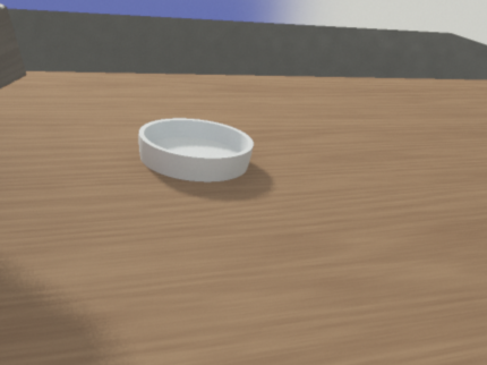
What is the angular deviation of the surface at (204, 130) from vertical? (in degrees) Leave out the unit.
5
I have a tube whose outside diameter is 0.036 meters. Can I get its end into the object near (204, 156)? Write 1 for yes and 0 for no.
1
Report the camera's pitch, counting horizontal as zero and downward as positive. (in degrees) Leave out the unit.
22
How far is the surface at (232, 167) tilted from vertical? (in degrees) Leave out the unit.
6
